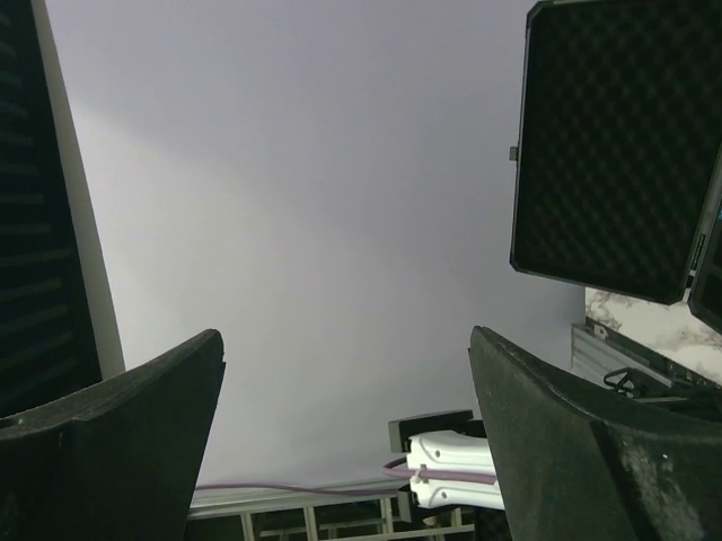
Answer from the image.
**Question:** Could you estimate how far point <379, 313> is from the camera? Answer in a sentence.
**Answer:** From where the picture was taken, point <379, 313> is about 34.6 in away.

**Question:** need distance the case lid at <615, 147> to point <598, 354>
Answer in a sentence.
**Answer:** The vector from the case lid at <615, 147> to point <598, 354> has a length of 17.8 in.

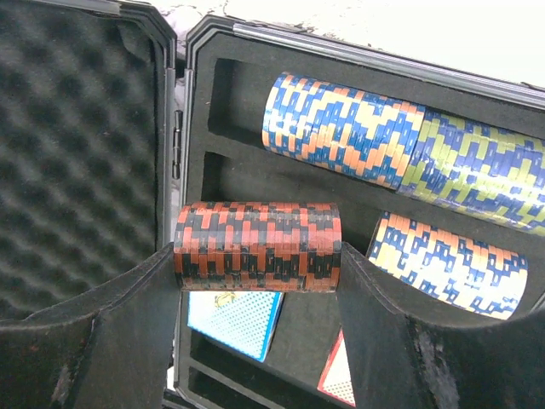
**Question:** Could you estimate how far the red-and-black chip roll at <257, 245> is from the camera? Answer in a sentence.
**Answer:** From where the picture was taken, the red-and-black chip roll at <257, 245> is about 5.1 in away.

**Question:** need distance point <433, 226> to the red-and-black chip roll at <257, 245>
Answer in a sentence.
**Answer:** The vector from point <433, 226> to the red-and-black chip roll at <257, 245> has a length of 3.6 in.

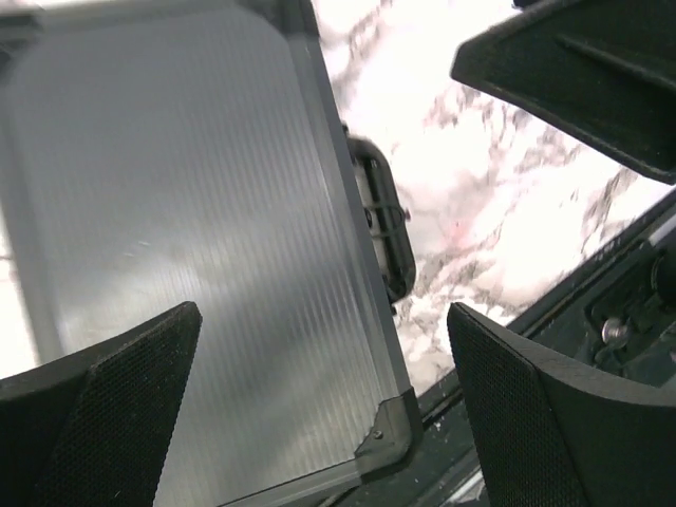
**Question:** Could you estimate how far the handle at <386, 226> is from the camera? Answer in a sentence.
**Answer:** From where the picture was taken, the handle at <386, 226> is about 13.8 in away.

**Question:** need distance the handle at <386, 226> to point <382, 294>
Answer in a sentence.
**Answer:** The vector from the handle at <386, 226> to point <382, 294> has a length of 3.9 in.

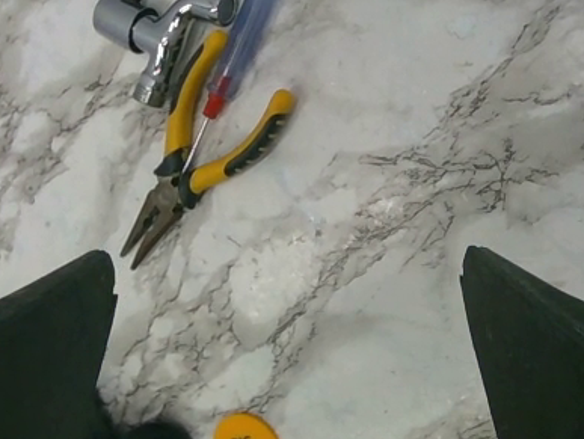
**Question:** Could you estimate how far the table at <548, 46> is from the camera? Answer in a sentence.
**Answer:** From where the picture was taken, the table at <548, 46> is about 10.6 in away.

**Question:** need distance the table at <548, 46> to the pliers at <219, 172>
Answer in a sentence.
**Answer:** The vector from the table at <548, 46> to the pliers at <219, 172> has a length of 7.3 in.

